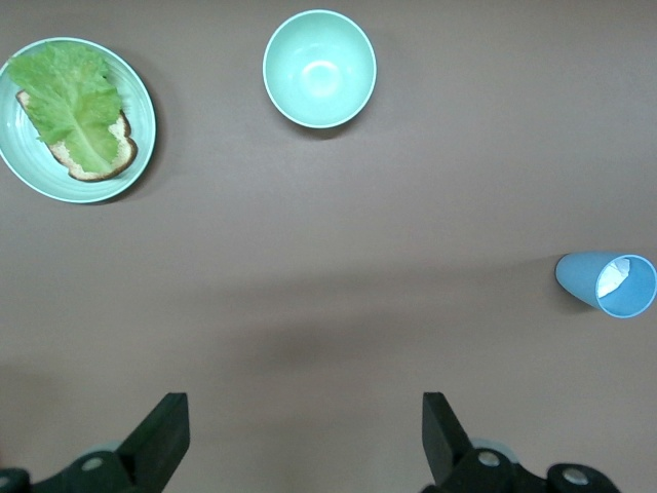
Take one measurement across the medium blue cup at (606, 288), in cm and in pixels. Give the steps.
Physical size: about 7.9 cm
Endpoints: (606, 252), (606, 312)
Size in pixels = 312 - 252 = 60 px
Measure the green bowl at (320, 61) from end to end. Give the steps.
Physical size: about 13.7 cm
Endpoints: (278, 28), (360, 110)
Size in pixels = sqrt((360 - 278)^2 + (110 - 28)^2) = 116 px
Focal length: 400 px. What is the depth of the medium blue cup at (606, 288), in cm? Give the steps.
Distance = focal length * physical size / size in pixels = 400 * 7.9 / 60 = 52.7 cm
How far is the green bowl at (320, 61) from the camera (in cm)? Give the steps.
Distance = focal length * physical size / size in pixels = 400 * 13.7 / 116 = 47.2 cm
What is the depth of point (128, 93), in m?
0.507
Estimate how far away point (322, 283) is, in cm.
56.2
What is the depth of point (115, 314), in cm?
55.5
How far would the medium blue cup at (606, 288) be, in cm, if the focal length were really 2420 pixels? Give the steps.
Distance = focal length * physical size / size in pixels = 2420 * 7.9 / 60 = 318.6 cm
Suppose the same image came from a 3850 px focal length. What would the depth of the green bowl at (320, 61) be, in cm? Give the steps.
Distance = focal length * physical size / size in pixels = 3850 * 13.7 / 116 = 454.7 cm
